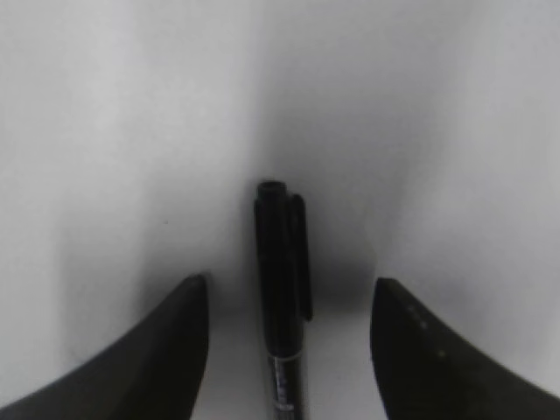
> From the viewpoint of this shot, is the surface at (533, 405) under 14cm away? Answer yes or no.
Yes
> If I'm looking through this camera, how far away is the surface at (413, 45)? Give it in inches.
4.1in
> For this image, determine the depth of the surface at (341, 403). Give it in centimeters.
14.1cm
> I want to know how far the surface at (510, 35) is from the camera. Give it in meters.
0.105m
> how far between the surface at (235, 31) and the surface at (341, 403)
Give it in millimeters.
118mm
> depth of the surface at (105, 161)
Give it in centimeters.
10.8cm
